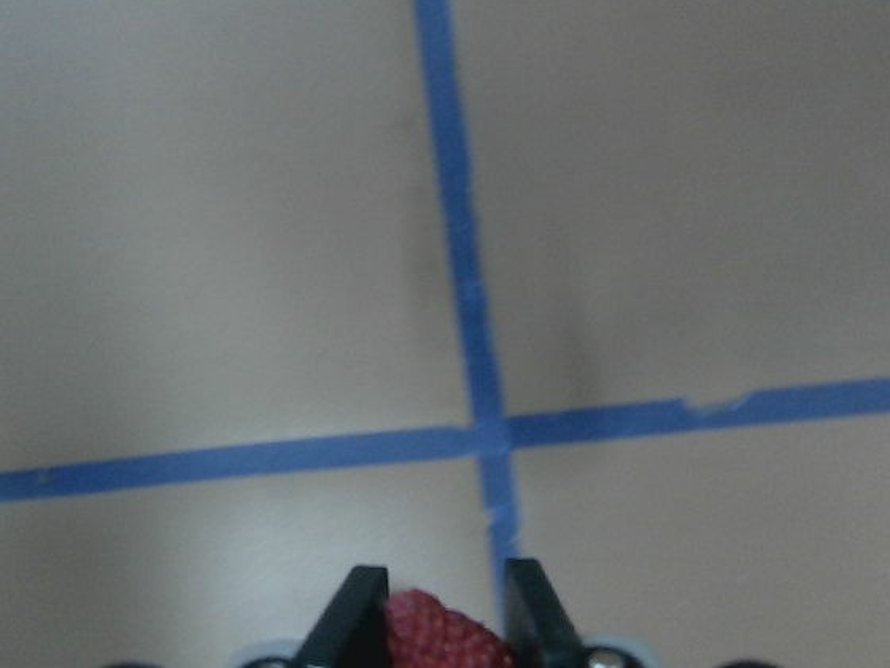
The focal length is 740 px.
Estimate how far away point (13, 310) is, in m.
0.223
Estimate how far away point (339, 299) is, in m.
0.210
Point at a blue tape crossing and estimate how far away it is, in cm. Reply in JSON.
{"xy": [490, 430], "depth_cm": 20.8}
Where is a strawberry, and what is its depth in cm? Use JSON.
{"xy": [437, 664], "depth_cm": 12.7}
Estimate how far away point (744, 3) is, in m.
0.189
